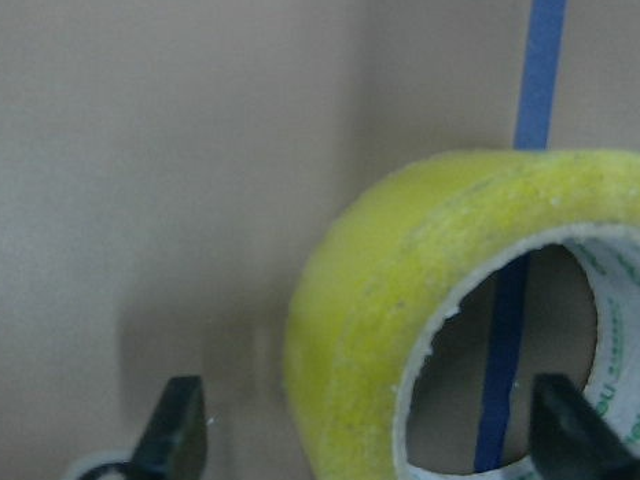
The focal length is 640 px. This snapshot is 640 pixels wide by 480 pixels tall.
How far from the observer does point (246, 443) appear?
0.565 feet

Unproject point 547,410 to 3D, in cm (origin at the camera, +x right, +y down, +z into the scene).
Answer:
(4.9, 3.7, 13.9)

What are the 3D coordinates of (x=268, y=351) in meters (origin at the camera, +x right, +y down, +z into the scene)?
(-0.014, 0.030, 0.170)

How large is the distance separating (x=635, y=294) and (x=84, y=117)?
0.143 m

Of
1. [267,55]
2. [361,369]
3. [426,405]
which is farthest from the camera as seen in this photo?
[426,405]

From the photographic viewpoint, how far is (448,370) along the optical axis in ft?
0.594

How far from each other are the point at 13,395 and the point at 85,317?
0.026 meters

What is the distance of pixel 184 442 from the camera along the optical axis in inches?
5.05

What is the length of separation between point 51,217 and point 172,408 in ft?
0.185

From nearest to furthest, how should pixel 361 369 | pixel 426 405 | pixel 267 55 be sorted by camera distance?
1. pixel 361 369
2. pixel 267 55
3. pixel 426 405

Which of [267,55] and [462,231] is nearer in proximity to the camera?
[462,231]

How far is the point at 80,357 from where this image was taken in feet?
0.525

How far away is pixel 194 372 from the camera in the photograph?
16.6cm

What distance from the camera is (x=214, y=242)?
0.162 meters

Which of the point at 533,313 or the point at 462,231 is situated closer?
the point at 462,231

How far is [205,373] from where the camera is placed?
6.58 inches

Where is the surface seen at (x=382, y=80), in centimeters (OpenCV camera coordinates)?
(1.6, -4.1, 16.5)

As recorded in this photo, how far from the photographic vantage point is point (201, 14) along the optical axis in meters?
0.154

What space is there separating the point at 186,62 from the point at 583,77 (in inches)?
4.21

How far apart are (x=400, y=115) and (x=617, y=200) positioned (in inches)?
2.36

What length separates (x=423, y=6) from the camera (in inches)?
6.49

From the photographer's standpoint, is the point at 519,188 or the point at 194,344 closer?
the point at 519,188

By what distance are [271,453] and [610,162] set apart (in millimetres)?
112
